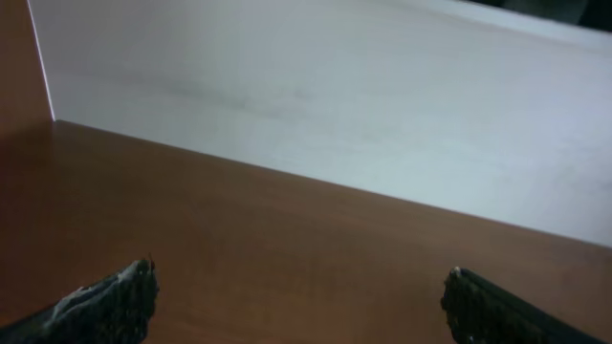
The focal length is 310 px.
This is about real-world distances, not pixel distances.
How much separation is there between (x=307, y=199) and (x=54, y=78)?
1.892 ft

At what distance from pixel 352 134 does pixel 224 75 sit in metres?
0.276

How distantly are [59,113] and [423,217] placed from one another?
2.633 ft

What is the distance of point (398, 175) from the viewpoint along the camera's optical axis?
0.654m

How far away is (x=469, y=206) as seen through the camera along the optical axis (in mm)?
672

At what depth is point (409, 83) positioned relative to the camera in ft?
1.894

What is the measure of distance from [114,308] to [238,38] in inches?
22.62

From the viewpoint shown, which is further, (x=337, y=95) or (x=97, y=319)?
(x=337, y=95)

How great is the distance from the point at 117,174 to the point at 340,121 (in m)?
0.419

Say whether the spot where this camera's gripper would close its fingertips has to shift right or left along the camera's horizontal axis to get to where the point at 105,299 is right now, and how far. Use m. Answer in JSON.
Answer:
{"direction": "left", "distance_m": 0.046}

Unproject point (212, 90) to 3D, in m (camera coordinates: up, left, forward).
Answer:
(0.163, 0.186, 0.614)

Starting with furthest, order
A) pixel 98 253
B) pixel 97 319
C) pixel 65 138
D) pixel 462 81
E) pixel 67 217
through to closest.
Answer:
pixel 65 138 > pixel 462 81 > pixel 67 217 > pixel 98 253 > pixel 97 319

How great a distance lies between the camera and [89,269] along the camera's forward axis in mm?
357

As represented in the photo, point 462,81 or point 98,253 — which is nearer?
point 98,253

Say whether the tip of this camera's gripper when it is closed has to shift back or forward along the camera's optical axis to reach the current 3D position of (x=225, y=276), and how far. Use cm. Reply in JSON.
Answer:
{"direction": "forward", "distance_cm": 29.6}

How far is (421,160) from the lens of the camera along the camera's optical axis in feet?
2.087

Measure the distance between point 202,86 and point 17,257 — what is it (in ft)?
1.290

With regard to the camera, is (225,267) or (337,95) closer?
(225,267)

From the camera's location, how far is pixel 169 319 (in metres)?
0.325

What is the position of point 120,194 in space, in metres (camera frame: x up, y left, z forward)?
(-0.035, 0.297, 0.491)

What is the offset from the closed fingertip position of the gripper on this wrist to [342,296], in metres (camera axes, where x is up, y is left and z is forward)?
(-0.128, -0.048, 0.309)

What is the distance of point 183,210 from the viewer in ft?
1.605

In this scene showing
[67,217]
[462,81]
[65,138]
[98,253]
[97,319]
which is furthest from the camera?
[65,138]

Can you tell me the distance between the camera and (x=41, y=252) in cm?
36.2

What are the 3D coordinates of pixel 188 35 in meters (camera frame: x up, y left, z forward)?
(0.256, 0.220, 0.576)

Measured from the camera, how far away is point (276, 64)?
584mm

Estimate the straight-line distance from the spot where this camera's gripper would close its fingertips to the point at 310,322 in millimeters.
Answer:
300
